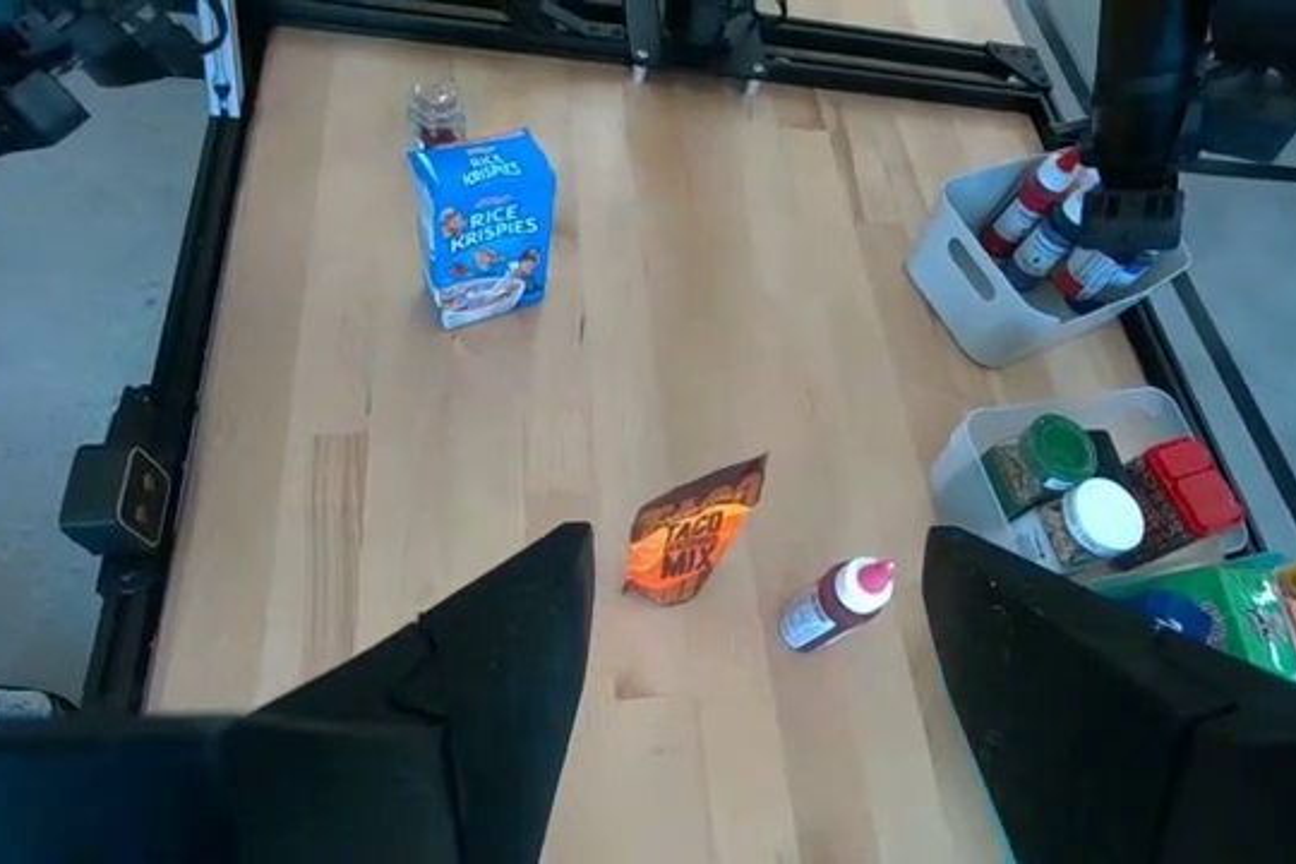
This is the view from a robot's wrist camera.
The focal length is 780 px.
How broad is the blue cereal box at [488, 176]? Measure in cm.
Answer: 7.8 cm.
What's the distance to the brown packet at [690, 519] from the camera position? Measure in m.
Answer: 0.412 m.
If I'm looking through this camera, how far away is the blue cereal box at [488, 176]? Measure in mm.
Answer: 437 mm.
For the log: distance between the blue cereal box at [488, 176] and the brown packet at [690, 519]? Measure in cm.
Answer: 22.2 cm.
